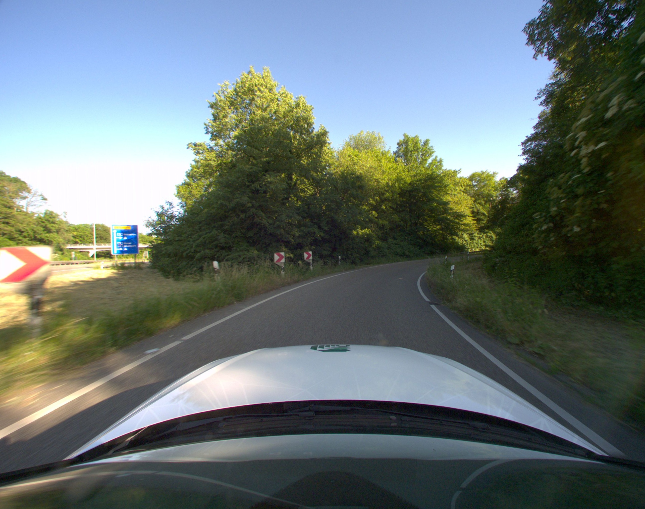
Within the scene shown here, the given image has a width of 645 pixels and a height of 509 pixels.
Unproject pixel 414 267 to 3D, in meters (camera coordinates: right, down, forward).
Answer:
(7.96, 1.33, 21.99)

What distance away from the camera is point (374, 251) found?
98.7ft

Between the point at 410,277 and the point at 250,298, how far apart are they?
10.5 metres

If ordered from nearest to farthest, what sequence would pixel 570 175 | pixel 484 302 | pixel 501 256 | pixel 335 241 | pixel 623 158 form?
pixel 484 302
pixel 623 158
pixel 570 175
pixel 501 256
pixel 335 241

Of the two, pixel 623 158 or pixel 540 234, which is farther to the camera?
pixel 540 234

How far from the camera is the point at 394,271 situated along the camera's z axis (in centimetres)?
1821

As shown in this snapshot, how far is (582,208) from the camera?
249 inches

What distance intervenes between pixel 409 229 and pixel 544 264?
28150mm

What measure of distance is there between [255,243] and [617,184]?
19446 millimetres

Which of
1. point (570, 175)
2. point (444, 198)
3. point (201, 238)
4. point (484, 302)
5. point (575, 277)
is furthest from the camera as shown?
point (444, 198)

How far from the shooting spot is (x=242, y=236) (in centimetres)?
1908

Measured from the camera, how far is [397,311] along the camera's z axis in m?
6.43

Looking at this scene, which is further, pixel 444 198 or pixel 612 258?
pixel 444 198

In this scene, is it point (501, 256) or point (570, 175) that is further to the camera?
point (501, 256)

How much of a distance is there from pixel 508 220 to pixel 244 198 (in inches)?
613

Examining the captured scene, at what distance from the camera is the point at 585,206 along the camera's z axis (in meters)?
6.33

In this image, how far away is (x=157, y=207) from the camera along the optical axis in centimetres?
2681

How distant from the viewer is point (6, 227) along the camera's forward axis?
204ft

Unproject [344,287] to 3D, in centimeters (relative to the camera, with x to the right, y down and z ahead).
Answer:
(74, 144, 1036)

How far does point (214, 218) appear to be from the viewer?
19.4 m

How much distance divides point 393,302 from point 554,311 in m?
4.18

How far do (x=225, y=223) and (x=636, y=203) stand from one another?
20.0 metres

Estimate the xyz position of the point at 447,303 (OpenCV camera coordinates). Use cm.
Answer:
(361, 149, 725)
